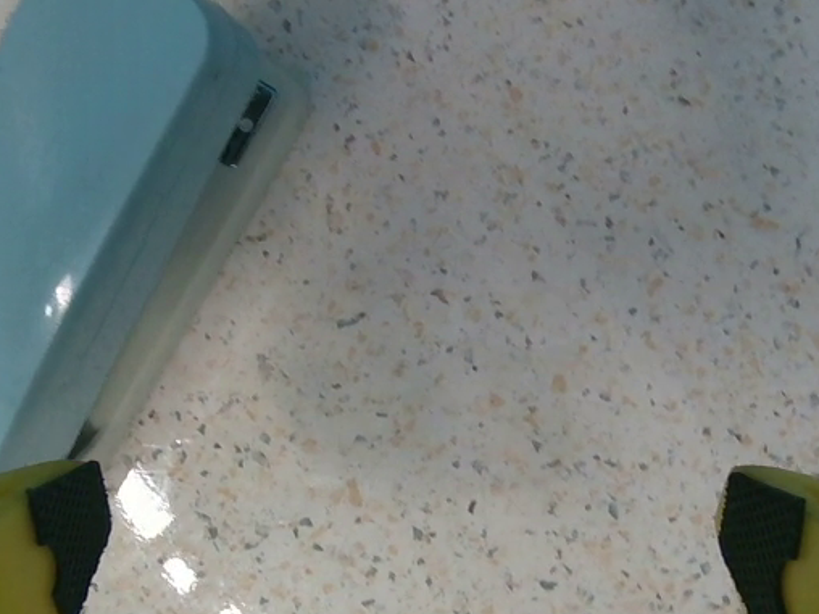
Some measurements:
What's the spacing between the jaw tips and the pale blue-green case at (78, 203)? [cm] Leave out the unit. 7.1
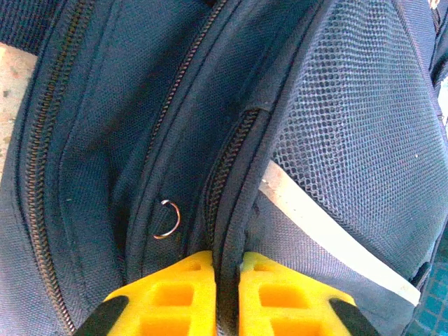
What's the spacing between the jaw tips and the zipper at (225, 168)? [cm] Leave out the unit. 3.6
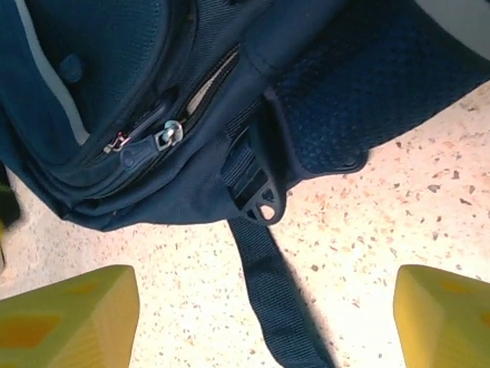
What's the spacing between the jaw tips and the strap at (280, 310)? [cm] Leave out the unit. 12.9
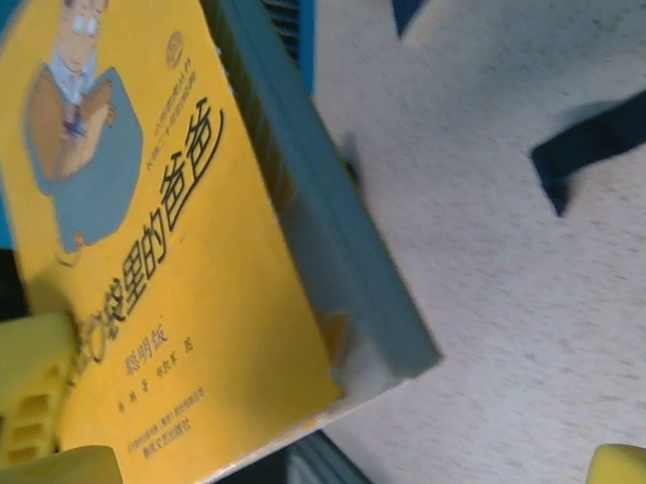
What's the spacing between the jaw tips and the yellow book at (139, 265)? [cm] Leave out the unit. 9.3
